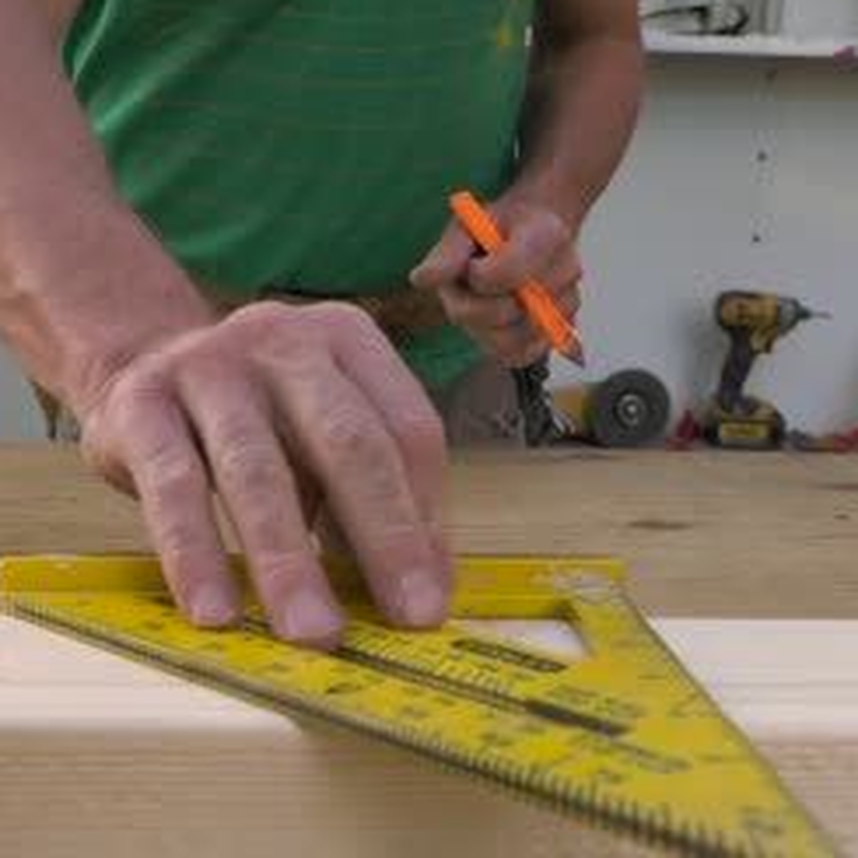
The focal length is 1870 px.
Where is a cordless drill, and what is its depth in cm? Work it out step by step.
Position in the image: (740, 358)
Edges: (733, 446), (761, 295)
Span in the image = sqrt((761 - 733)^2 + (446 - 295)^2) = 154 px
True span ≈ 20.5 cm
Distance from the camera = focal length * true span / span in the image = 1870 * 20.5 / 154 = 248.9 cm
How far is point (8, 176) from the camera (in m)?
1.121
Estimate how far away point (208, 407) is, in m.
0.969
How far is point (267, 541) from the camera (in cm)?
94.4
